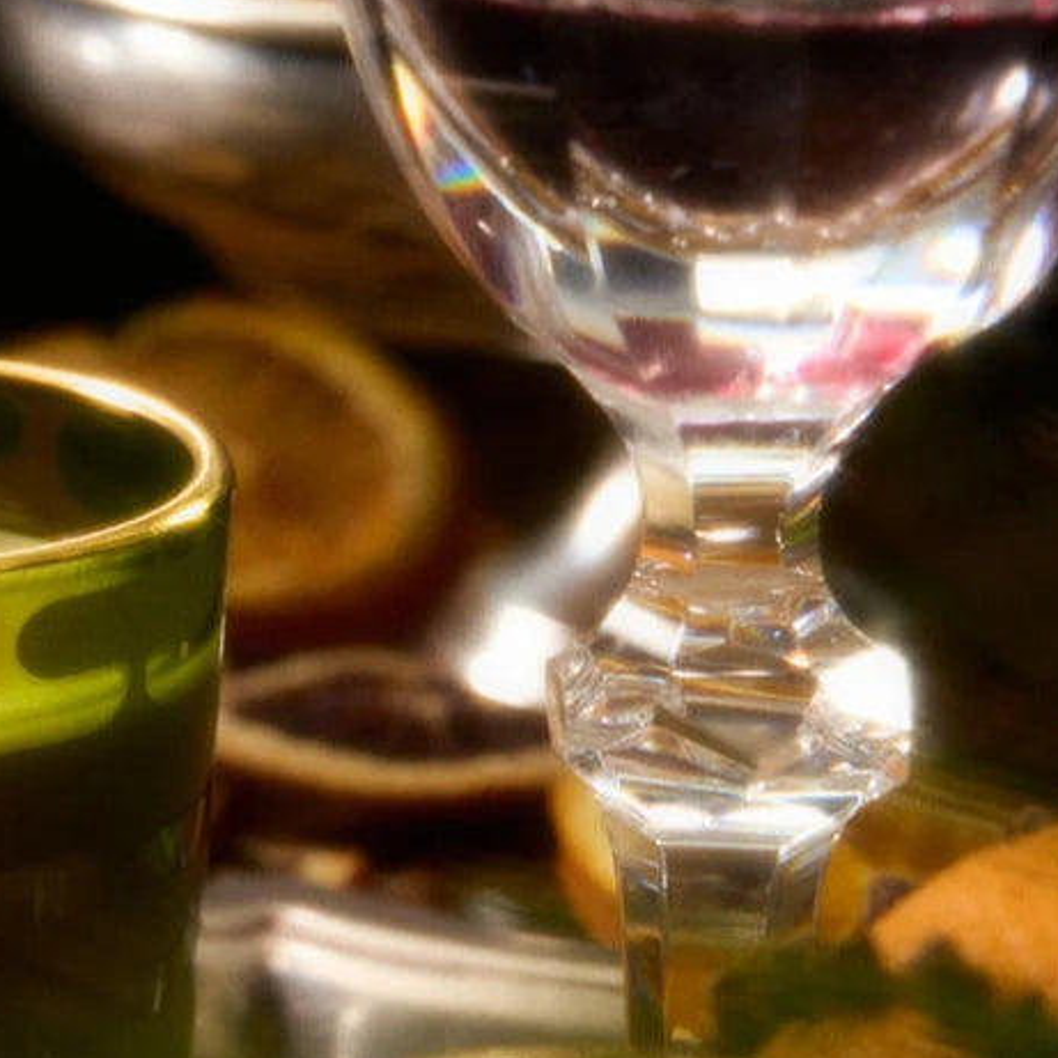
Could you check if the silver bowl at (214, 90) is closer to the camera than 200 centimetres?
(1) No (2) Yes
(2)

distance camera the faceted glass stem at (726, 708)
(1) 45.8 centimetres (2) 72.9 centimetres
(1)

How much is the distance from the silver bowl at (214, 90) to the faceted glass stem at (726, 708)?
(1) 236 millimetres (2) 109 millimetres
(1)

